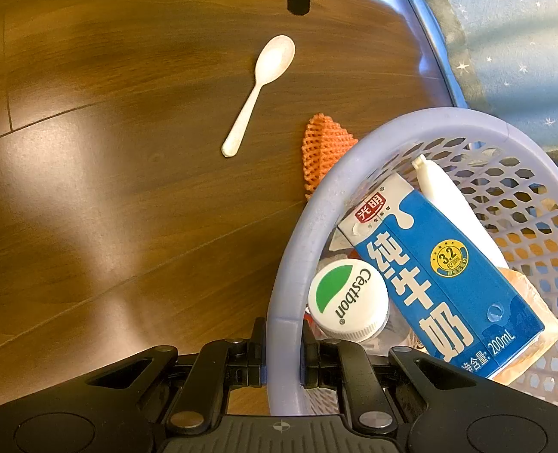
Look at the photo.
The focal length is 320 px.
Operator: What's the z-distance of the spot at <216, 407> from the camera? Round it.
Robot: 2 in.
Operator: What's the z-distance of the white plastic spoon at <261, 80> from the camera? Round it.
Robot: 12 in.
Operator: What's the z-distance of the white tube at <454, 206> from the camera? Round it.
Robot: 5 in.
